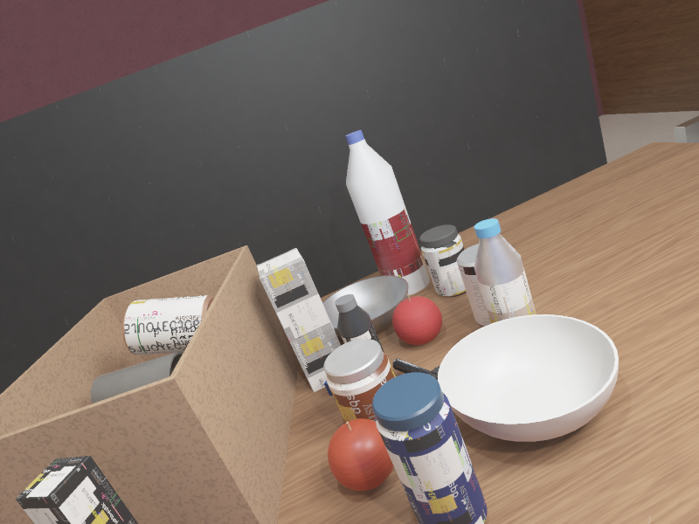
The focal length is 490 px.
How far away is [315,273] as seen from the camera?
1.24 m

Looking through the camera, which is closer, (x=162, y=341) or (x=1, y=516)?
(x=1, y=516)

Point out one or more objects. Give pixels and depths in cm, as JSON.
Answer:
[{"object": "can", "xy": [162, 323], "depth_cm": 62.8}, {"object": "bottle", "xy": [501, 275], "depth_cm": 60.5}, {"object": "box", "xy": [300, 313], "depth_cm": 70.1}]

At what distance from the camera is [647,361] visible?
21.70 inches

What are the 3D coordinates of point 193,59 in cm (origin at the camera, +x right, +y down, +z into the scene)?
(-33.3, -43.2, 104.6)

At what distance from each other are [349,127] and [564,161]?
62.1 centimetres

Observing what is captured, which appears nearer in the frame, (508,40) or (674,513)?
(674,513)

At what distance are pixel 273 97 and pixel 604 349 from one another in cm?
86.9

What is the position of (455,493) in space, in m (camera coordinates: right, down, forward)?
(0.090, 0.196, 0.413)

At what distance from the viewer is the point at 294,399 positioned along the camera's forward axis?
0.74 m

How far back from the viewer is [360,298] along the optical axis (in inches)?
36.72

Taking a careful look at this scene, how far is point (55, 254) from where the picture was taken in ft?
3.50

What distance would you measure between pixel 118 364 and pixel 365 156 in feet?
1.74

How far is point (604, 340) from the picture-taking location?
1.716ft

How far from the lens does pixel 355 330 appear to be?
696 mm

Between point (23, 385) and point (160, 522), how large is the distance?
25.3 cm

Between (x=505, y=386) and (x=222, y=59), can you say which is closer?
(x=505, y=386)

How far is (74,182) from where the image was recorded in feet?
3.42
